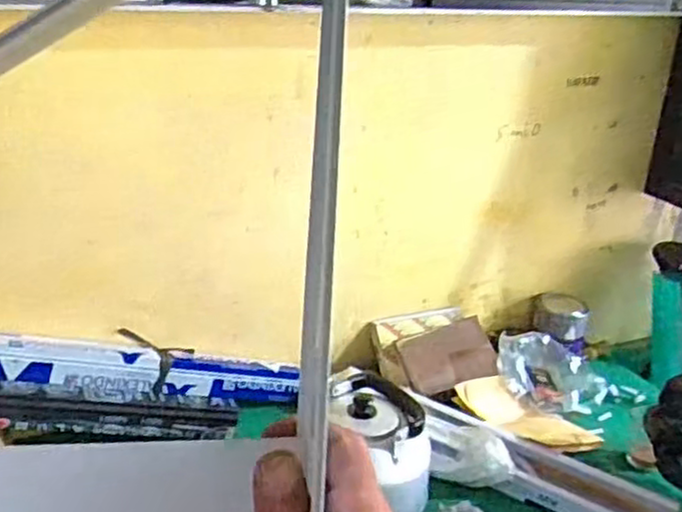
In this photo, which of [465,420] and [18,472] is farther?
[465,420]

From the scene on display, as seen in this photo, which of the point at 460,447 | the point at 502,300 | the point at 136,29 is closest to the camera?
the point at 136,29

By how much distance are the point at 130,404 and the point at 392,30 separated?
2.600ft

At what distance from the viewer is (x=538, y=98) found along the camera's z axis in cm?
145.2

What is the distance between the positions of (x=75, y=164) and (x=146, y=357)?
0.359 m

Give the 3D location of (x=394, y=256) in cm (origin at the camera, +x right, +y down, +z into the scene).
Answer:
(10.6, -0.2, 148.8)

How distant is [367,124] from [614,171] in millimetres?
618

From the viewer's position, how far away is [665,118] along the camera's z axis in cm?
167.4

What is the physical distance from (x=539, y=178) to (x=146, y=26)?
89.1 cm

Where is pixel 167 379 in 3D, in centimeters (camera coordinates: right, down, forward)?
(-30.5, 21.5, 125.8)

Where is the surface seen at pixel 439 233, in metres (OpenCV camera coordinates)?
(0.202, -0.047, 1.515)

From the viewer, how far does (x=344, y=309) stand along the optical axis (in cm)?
150.0

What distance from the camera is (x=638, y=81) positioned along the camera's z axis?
1521 mm

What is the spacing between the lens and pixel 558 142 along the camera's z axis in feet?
4.989

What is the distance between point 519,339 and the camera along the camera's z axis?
4.888 feet

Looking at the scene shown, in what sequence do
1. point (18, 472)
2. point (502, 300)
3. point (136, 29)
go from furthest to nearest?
1. point (502, 300)
2. point (136, 29)
3. point (18, 472)

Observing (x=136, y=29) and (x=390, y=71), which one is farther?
(x=390, y=71)

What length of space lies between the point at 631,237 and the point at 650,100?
0.322 m

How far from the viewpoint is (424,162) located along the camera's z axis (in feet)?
4.733

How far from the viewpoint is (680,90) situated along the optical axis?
1580mm

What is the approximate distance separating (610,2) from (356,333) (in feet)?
2.612

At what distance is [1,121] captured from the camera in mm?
1036
